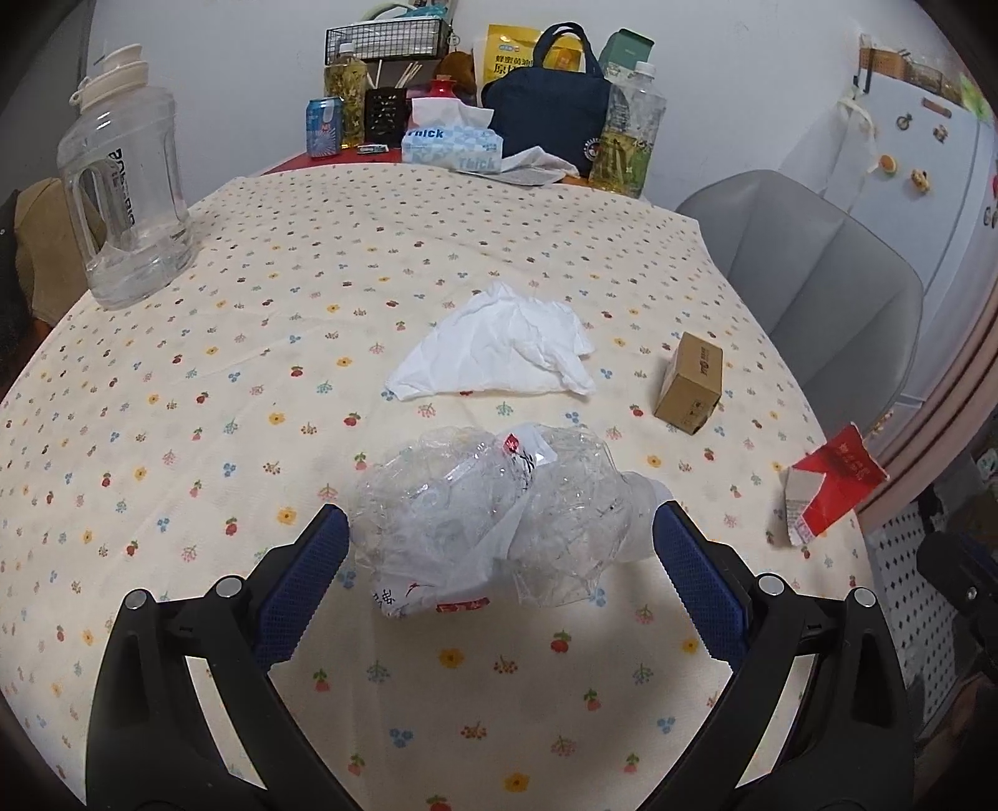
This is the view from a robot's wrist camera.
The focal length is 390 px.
<question>In a per-half count of items, which half's total, right or left, does the small brown cardboard box located at (x=691, y=390) add to?</question>
<answer>right</answer>
<question>The small brown cardboard box located at (x=691, y=390) lands on which side, left or right, if the image is flipped side-to-side?</question>
<answer>left</answer>
